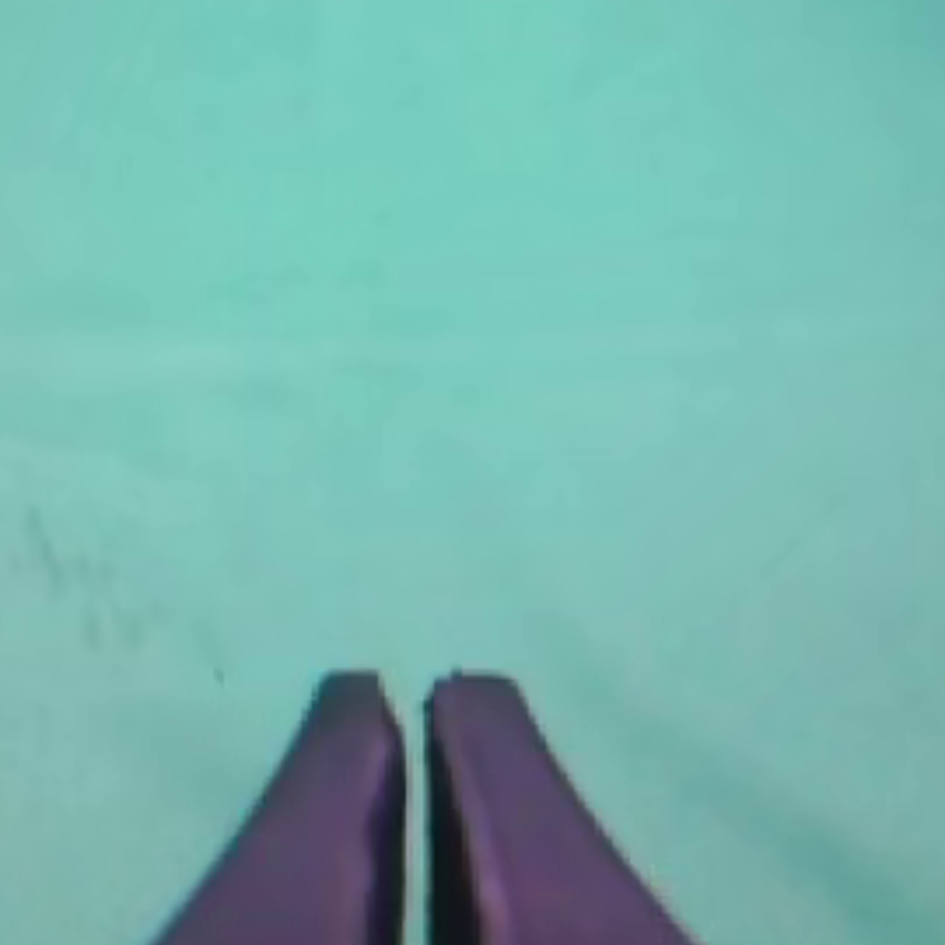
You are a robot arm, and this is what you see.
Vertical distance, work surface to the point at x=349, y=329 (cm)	0.0
